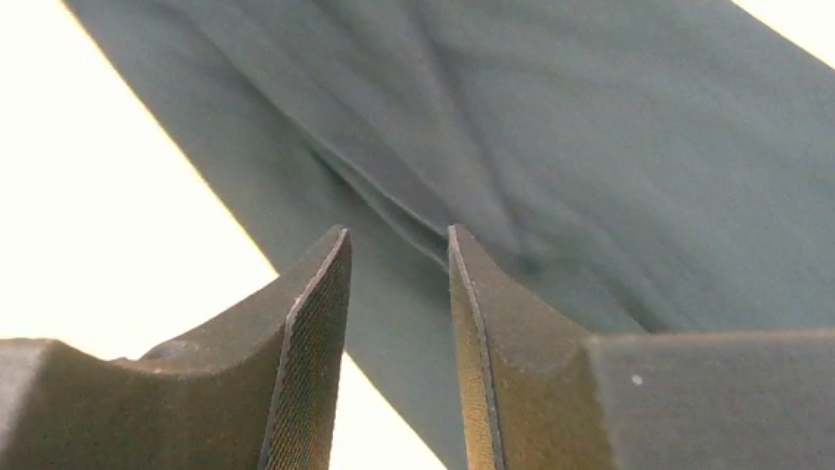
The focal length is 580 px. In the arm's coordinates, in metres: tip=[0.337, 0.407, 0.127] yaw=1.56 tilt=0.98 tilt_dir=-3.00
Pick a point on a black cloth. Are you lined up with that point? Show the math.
Black cloth: at (393, 40)
Going straight down, the gripper lands at: (460, 228)
Gap right in the picture ≈ -0.025 m
Gap up in the picture ≈ 0.079 m
Picture right, in the arm's axes = (cos(yaw), sin(yaw)) = (cos(1.56), sin(1.56)) = (0.011, 1.000)
Picture up, in the arm's axes = (-sin(yaw), cos(yaw)) = (-1.000, 0.011)
Move = gap right · picture right + gap up · picture up = -0.025 · (0.011, 1.000) + 0.079 · (-1.000, 0.011) = (-0.079, -0.024) m
Goal = tip + move = (0.337, 0.407) + (-0.079, -0.024) = (0.258, 0.383) m
Distance to move = √((-0.079)² + (-0.024)²) = 0.083 m
Lined up (within 0.02 m)? 0.083 ≥ 0.02, so no
